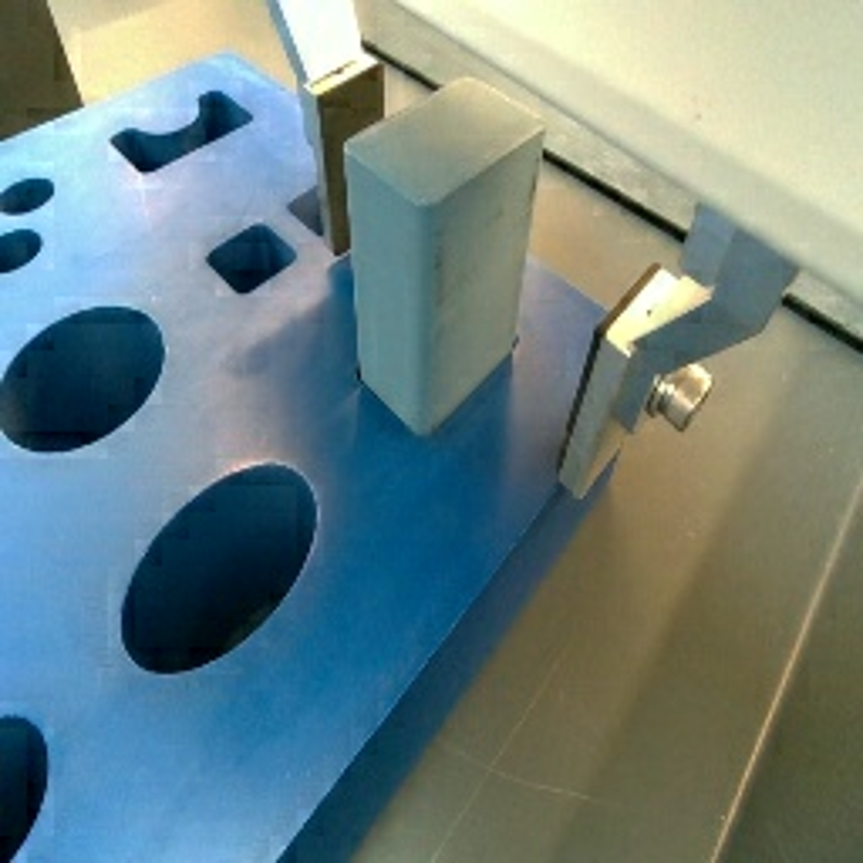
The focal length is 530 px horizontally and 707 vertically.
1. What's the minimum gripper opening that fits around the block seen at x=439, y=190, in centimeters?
4.3
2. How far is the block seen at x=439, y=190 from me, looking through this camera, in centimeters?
10.3
